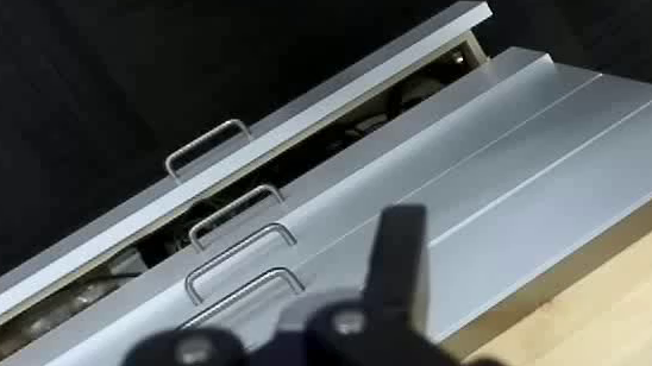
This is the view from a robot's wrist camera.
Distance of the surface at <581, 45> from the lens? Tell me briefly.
Approximately 1.31 m.
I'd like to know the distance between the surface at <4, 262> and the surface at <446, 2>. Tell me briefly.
Around 0.74 m.
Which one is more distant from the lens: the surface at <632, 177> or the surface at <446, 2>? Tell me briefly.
The surface at <446, 2>.
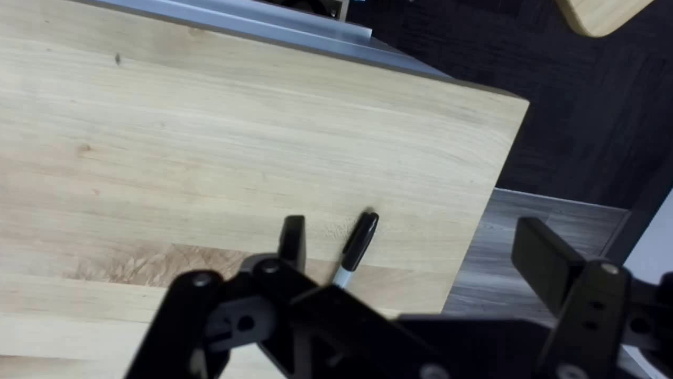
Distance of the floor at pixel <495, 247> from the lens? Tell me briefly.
Approximately 1.42 m.
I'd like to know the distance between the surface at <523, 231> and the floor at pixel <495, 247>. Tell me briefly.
Around 1.39 m.
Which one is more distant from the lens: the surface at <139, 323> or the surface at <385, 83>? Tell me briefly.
The surface at <139, 323>.
